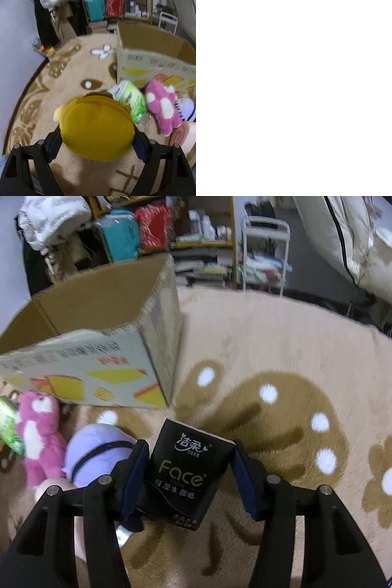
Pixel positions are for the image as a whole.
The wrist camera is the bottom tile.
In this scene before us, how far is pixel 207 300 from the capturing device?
0.323 metres

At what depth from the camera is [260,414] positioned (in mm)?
185

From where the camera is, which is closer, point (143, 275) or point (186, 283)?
point (143, 275)

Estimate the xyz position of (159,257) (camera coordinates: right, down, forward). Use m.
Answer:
(-0.040, -0.157, 0.172)

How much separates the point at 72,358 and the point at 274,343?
244mm

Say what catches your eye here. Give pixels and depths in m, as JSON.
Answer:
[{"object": "black tissue pack", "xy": [187, 473], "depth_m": 0.098}, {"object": "white metal rack", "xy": [264, 253], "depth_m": 0.707}]

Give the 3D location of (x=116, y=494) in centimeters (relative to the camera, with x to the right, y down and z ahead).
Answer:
(-3.2, 4.2, 6.4)

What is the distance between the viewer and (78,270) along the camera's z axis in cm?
73.7

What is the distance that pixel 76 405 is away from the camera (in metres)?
0.207

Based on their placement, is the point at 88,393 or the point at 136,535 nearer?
the point at 136,535

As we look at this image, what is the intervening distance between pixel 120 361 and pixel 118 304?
157mm

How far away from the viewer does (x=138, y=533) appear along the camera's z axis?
128 millimetres

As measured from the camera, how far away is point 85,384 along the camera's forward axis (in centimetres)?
15.5

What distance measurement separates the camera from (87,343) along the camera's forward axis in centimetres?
10.8

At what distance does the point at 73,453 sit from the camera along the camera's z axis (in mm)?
128

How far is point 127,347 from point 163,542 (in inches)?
6.45

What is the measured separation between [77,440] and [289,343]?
0.284 m

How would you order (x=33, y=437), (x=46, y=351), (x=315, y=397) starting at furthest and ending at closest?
(x=315, y=397) > (x=33, y=437) > (x=46, y=351)
